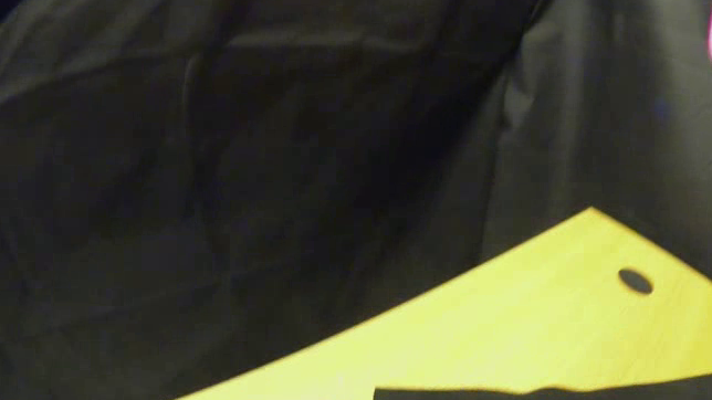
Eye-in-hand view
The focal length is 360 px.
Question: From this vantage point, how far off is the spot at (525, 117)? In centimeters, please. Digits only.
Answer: 69.3

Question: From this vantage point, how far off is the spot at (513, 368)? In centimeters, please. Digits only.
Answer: 23.0

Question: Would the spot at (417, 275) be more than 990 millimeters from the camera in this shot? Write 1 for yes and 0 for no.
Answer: 0

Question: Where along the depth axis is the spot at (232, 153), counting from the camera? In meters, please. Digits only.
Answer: 0.394

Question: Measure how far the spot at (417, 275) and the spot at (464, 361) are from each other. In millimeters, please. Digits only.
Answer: 489

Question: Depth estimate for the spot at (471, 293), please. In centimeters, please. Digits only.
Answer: 31.7

